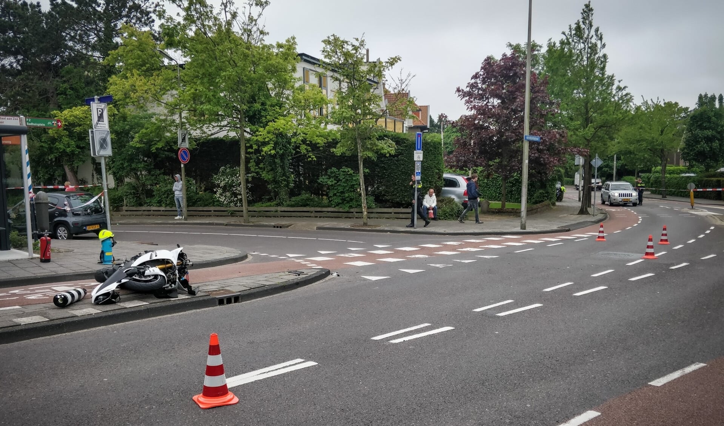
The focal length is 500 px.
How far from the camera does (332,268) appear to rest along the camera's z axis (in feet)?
36.7

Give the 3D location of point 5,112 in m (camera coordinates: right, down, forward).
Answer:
(-24.58, -6.91, 34.47)

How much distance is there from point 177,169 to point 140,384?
2583cm

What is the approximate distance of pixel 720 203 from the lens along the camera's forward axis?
1481 inches

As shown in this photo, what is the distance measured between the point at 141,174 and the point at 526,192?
70.4 feet

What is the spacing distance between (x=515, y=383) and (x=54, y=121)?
1112 centimetres

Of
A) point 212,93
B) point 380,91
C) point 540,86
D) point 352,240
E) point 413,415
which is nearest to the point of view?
point 413,415

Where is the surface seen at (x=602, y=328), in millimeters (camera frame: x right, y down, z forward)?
(2945, 1417, 6125)

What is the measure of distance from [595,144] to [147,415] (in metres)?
28.2

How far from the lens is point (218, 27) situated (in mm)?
20266

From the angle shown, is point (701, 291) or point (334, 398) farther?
point (701, 291)

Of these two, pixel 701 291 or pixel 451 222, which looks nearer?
pixel 701 291

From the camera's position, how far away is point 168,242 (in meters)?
16.1

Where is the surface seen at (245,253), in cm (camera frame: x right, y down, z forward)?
(-308, 108, 1320)

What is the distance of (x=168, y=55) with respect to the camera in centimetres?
2381

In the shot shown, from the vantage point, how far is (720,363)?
4965 millimetres

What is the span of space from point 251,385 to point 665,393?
11.6 ft

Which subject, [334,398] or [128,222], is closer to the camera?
[334,398]

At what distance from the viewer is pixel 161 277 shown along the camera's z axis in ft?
23.9

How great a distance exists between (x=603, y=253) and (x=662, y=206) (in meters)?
28.1

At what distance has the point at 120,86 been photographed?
23.8 m

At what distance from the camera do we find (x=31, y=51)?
3566 centimetres

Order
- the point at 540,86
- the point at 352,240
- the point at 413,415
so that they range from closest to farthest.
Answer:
the point at 413,415, the point at 352,240, the point at 540,86
